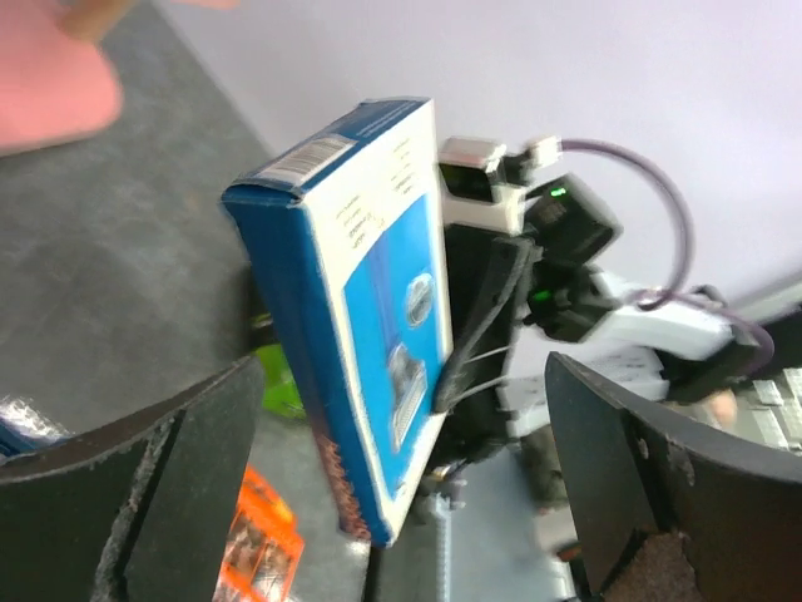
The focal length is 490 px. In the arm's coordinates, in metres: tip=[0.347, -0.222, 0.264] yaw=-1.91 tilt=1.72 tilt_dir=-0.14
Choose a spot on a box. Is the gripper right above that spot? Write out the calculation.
Box: pixel (364, 326)
Going straight down, the gripper lands: left of the image
Error right in the image: about 0.007 m
Error up in the image: about 0.045 m
Image right, in the arm's axes = (cos(yaw), sin(yaw)) = (cos(-1.91), sin(-1.91)) = (-0.333, -0.943)
Image up, in the arm's axes = (-sin(yaw), cos(yaw)) = (0.943, -0.333)
Move = error right * image right + error up * image up = 0.007 * (-0.333, -0.943) + 0.045 * (0.943, -0.333) = (0.040, -0.022) m
Goal = tip + move = (0.347, -0.222) + (0.040, -0.022) = (0.387, -0.244) m
Length of the move = sqrt(0.040^2 + (-0.022)^2) = 0.046 m
Lined up (within 0.02 m)? 0.046 >= 0.02, so no
